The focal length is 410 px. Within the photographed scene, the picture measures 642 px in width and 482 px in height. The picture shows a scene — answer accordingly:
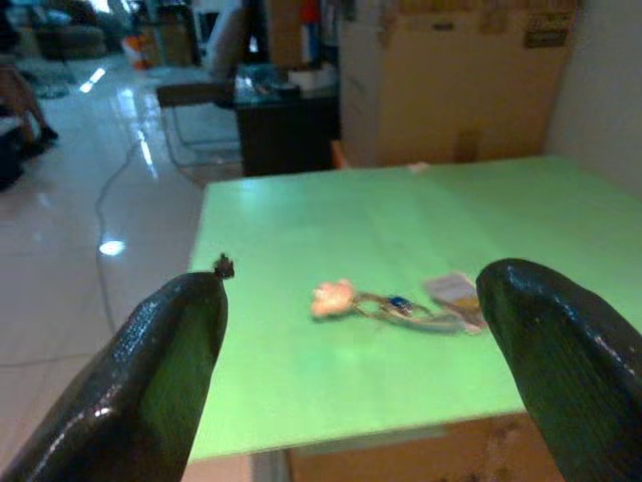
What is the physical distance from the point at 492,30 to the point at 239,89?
0.690m

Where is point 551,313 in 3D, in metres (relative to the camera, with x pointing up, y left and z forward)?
(-0.013, -0.042, 0.075)

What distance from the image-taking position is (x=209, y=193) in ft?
1.949

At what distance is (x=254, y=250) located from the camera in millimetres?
463

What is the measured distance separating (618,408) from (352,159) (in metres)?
0.862

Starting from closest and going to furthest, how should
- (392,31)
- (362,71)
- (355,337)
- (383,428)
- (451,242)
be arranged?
(383,428)
(355,337)
(451,242)
(392,31)
(362,71)

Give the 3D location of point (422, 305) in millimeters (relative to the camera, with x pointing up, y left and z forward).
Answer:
(-59, -90, 373)

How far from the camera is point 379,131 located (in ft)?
2.244

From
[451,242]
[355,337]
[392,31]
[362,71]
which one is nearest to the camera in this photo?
[355,337]

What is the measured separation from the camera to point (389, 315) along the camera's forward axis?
0.363 metres

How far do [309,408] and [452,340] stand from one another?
0.130 metres

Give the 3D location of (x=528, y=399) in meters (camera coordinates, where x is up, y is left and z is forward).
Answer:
(-0.032, -0.042, 0.083)

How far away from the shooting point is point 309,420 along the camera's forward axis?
0.288 meters

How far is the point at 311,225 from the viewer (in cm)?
50.4

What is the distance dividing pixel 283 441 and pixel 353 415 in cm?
5.3

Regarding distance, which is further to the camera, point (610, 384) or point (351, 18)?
point (351, 18)

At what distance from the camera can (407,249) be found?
45.3 cm

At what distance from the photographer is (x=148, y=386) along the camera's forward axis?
0.063 m

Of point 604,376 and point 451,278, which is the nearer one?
point 604,376

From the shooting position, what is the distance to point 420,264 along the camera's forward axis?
0.427 m

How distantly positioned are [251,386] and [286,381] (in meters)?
0.027

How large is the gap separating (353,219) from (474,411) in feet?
0.918
